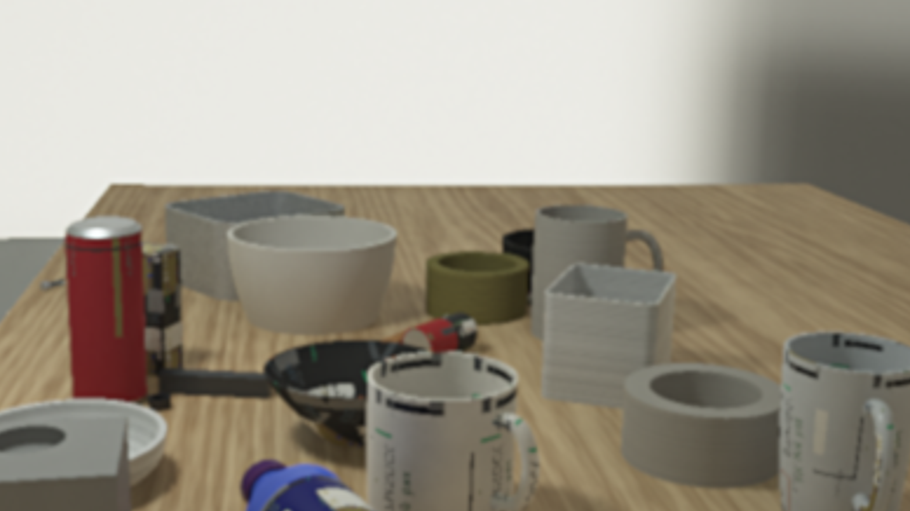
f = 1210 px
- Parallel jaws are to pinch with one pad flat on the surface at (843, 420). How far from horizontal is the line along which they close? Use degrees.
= 2
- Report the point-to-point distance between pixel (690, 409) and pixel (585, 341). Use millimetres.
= 147
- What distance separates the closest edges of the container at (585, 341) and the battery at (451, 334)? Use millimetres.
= 77
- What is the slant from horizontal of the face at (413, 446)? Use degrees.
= 90
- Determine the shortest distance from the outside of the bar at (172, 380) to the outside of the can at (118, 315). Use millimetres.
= 9
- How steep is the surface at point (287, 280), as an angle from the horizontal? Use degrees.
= 82
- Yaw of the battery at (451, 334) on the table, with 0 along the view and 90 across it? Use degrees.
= 38
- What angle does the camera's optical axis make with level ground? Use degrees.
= 13
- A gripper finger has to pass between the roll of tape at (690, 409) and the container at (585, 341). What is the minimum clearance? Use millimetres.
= 33
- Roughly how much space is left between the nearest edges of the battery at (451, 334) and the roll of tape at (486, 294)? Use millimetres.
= 67
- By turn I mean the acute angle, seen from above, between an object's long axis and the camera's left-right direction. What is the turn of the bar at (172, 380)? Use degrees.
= 5
